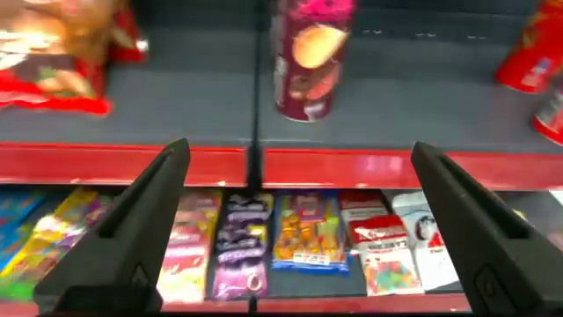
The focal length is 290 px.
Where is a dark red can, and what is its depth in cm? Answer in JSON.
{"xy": [313, 21], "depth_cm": 24.5}
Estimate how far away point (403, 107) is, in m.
0.351
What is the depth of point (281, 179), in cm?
28.9
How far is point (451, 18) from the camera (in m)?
0.498
